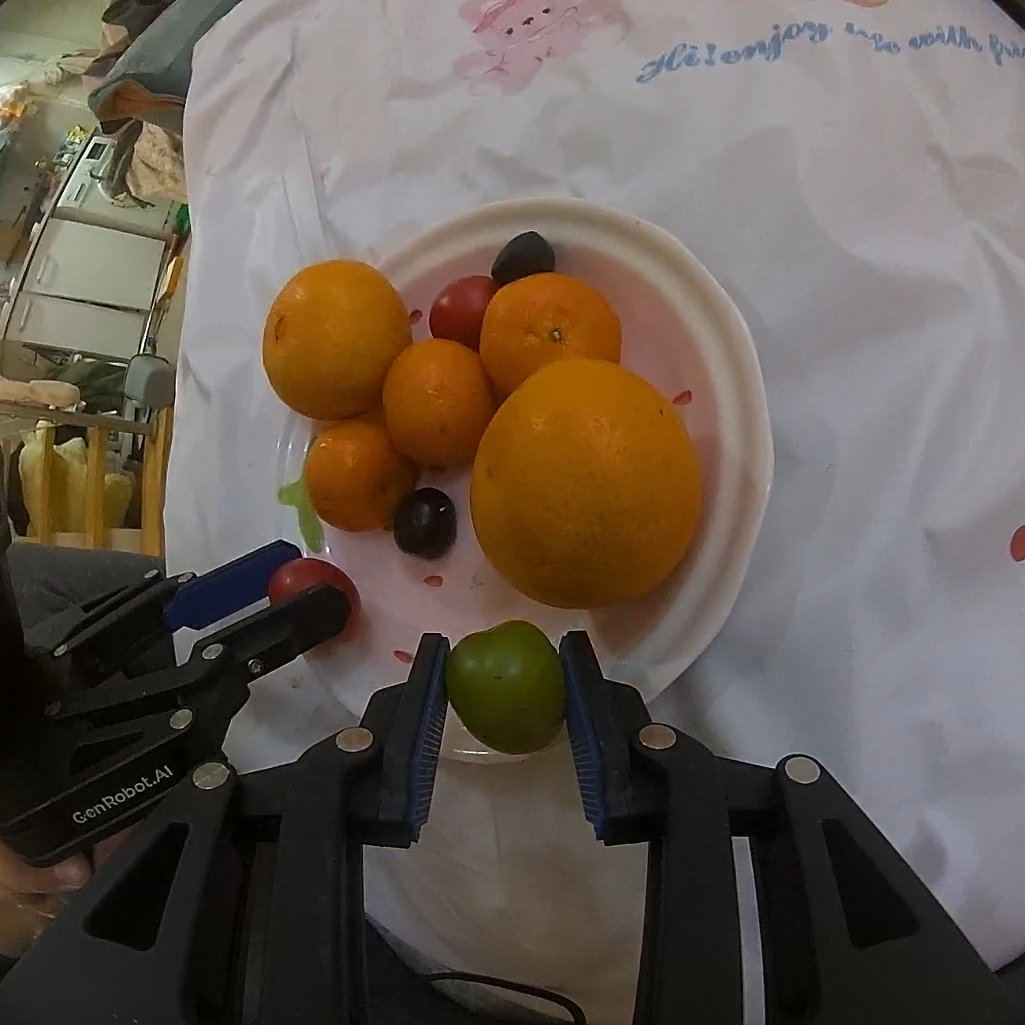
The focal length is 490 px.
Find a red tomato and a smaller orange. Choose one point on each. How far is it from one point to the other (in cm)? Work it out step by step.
Red tomato: at (457, 311), depth ≈ 16.0 cm
Smaller orange: at (435, 396), depth ≈ 14.8 cm
Offset in the image plane ≈ 3.6 cm
Depth offset = 16.0 - 14.8 = 1.2 cm
Straight-line distance = √(offset in the image plane² + depth offset²) = √(3.6² + 1.2²) = 3.8 cm
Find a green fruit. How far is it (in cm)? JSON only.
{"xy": [505, 681], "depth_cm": 10.4}
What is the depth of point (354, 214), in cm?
21.8
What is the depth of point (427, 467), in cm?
18.3
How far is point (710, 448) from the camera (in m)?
0.12
